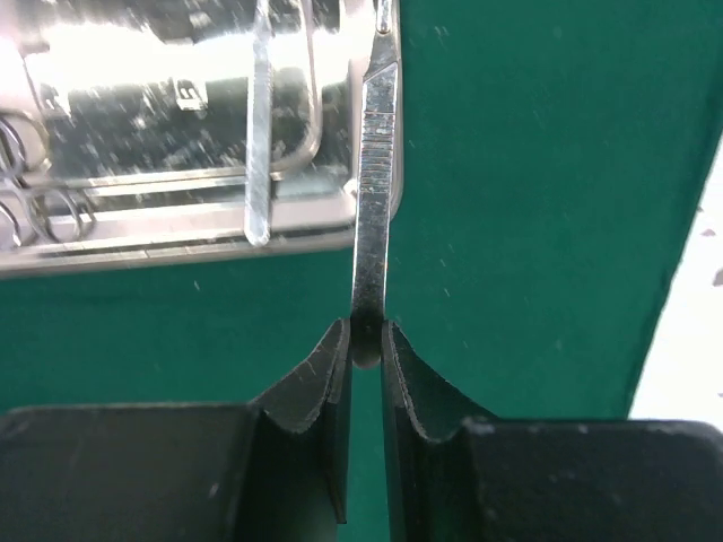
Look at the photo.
camera-to-spot at (54,191) distance: 20.6 cm.
camera-to-spot at (463,63) distance: 20.4 cm.
camera-to-spot at (677,366) distance: 29.1 cm.
